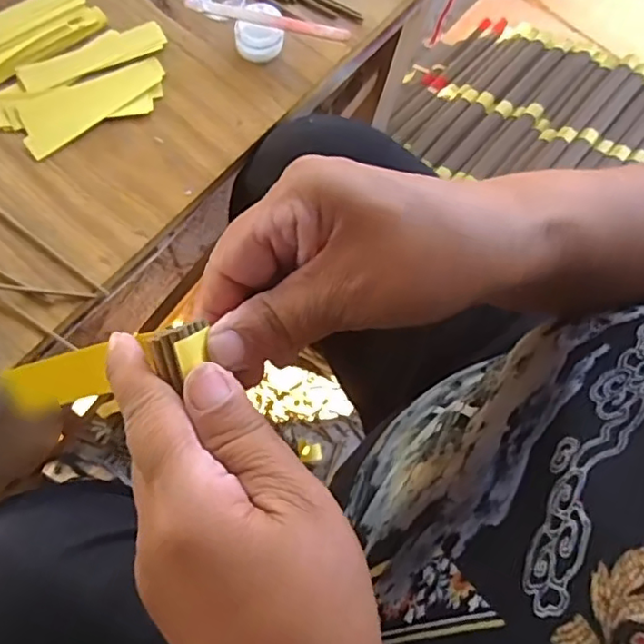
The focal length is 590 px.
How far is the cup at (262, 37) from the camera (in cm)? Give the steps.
Opposite edges: (259, 3), (259, 65)
Physical size ≈ 4.7 cm
Apparent size = 65 - 3 = 62 px
Distance from the camera = focal length × physical size / apparent size = 590 × 4.7 / 62 = 44.7 cm
